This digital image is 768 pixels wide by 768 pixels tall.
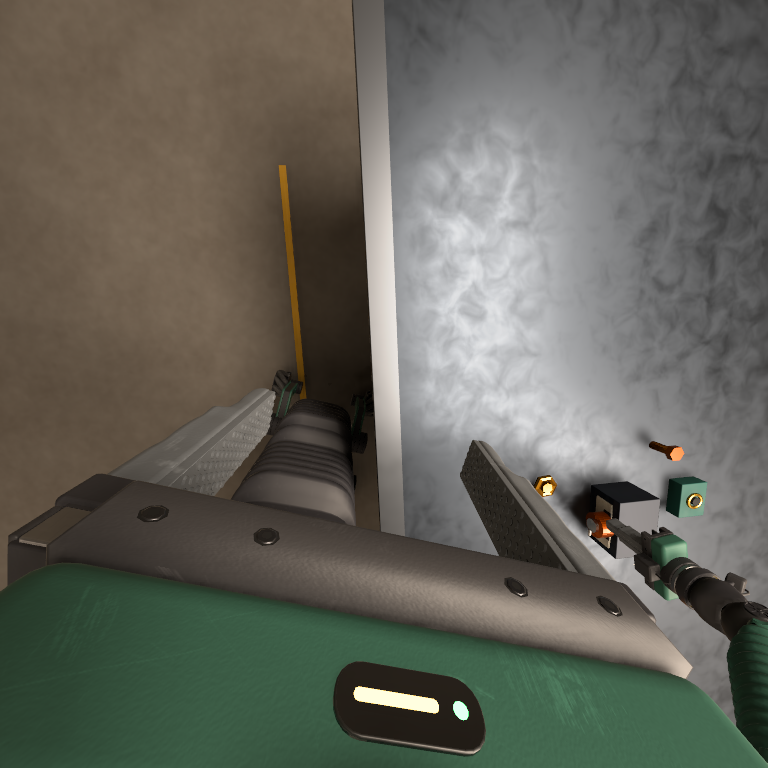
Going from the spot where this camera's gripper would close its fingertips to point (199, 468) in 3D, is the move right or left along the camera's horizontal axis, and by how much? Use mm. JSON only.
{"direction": "left", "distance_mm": 49}

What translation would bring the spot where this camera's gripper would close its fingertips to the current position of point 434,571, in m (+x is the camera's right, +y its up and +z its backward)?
(0.017, -0.008, 0.119)

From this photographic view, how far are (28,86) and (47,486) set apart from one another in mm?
1625

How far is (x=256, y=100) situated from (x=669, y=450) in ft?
6.08

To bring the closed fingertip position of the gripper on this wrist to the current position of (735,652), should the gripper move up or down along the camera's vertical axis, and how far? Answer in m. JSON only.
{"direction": "down", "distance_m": 0.321}

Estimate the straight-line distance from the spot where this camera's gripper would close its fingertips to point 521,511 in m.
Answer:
0.09

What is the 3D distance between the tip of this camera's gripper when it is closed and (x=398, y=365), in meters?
0.54

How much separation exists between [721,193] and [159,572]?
113.6cm

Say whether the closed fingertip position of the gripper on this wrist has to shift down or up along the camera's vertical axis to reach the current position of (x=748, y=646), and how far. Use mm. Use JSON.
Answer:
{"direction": "down", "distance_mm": 307}

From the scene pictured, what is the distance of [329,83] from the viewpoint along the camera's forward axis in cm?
135.6

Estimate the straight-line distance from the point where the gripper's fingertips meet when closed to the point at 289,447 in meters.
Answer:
0.78

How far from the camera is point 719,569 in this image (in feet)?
2.98

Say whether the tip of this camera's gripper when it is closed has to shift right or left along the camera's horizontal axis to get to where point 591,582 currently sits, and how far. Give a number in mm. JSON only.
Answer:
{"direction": "right", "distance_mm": 54}

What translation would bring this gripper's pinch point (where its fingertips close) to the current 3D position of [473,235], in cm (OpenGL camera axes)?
(19.5, 34.0, -50.6)

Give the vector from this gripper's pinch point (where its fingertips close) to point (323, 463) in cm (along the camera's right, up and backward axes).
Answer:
(-15.4, -18.2, -69.0)

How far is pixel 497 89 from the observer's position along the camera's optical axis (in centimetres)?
64.8

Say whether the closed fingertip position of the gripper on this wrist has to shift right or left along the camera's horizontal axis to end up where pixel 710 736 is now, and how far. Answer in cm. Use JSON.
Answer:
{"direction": "right", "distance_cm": 5.4}

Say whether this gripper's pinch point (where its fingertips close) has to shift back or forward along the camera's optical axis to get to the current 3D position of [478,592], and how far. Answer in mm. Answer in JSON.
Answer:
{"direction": "back", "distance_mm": 121}

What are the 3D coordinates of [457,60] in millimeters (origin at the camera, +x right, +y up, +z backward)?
(141, 622, -632)

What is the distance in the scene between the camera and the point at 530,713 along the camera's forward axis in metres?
0.04
